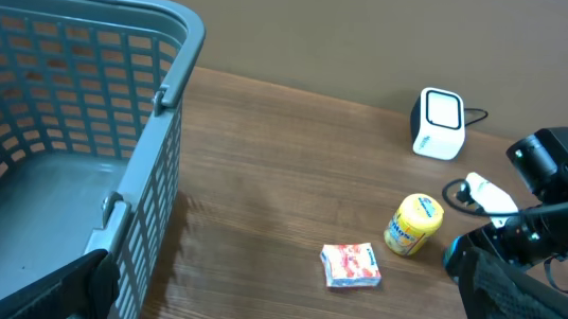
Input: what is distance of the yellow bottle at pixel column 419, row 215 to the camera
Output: approximately 46.5 cm
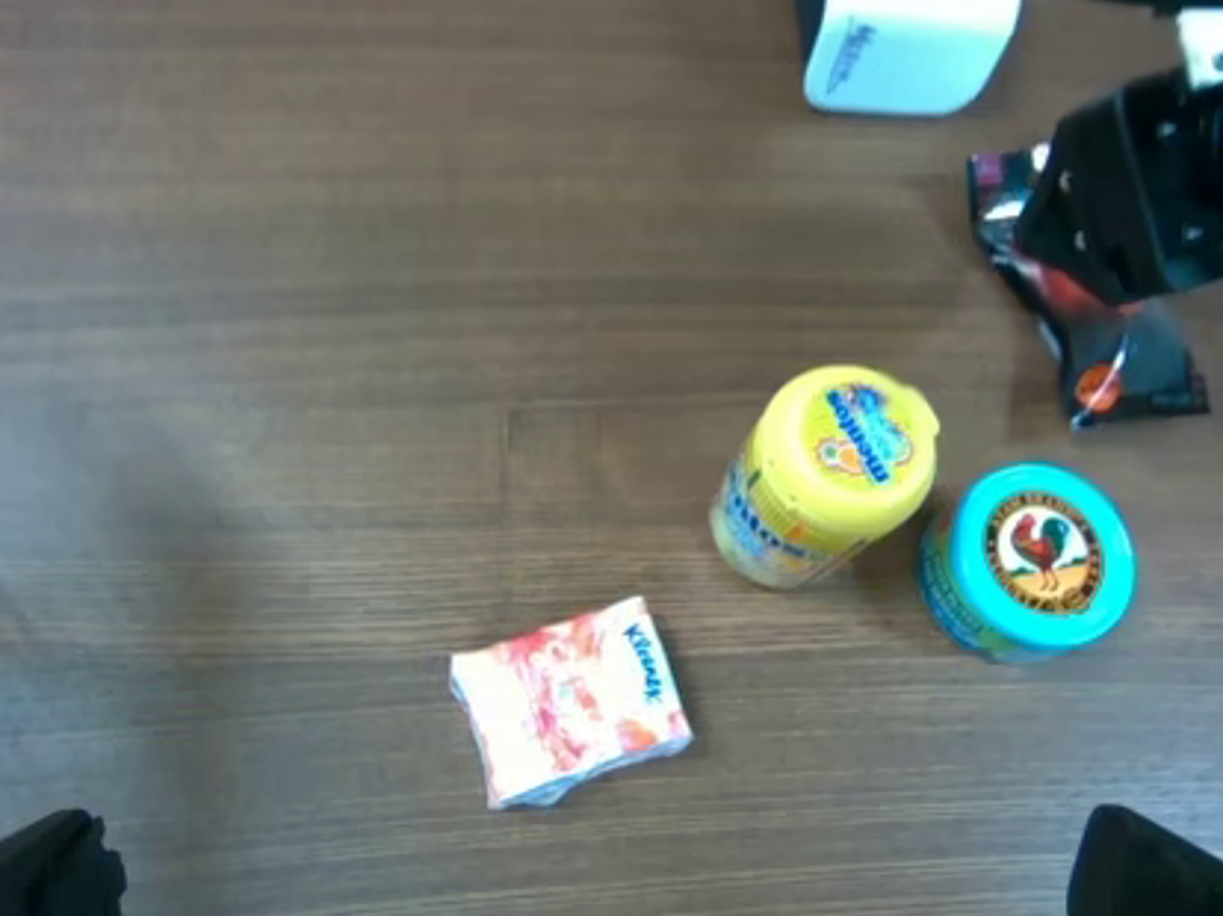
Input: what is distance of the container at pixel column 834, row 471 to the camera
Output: approximately 29.4 cm
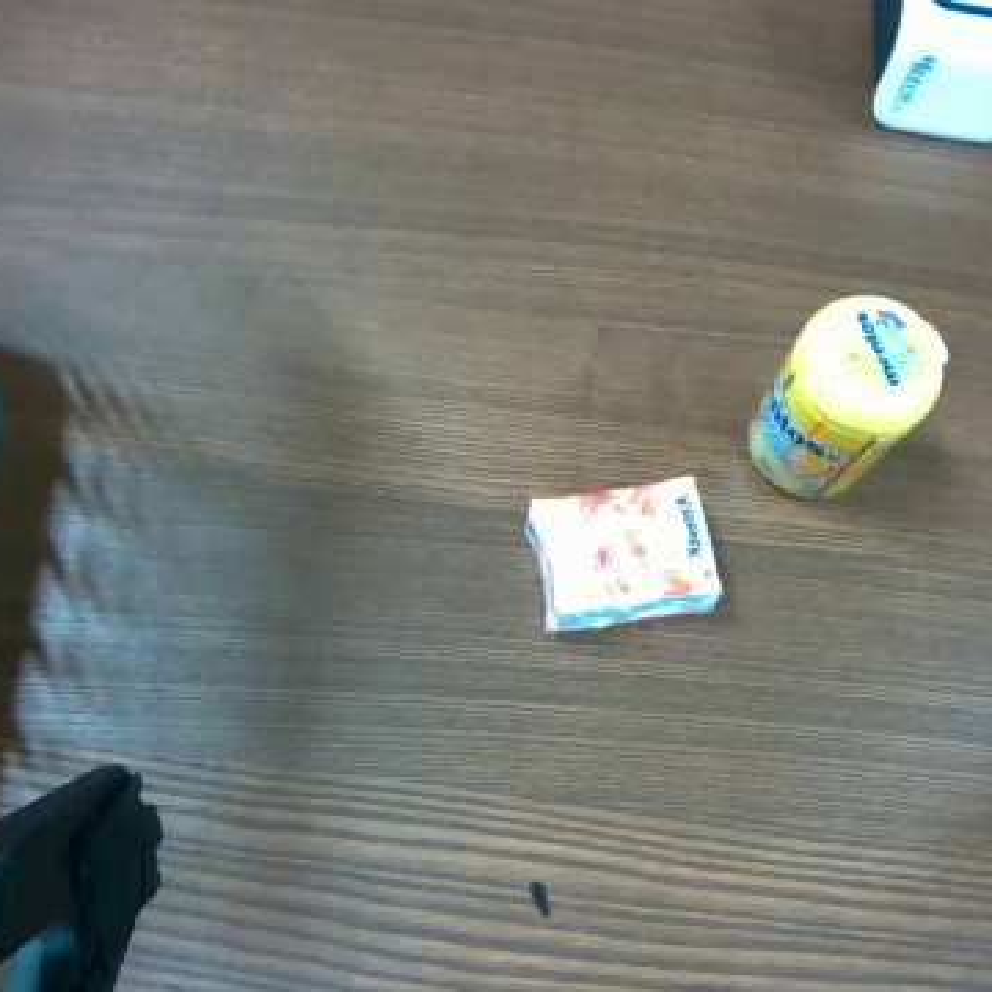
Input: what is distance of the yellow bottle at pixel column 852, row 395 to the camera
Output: approximately 33.4 cm
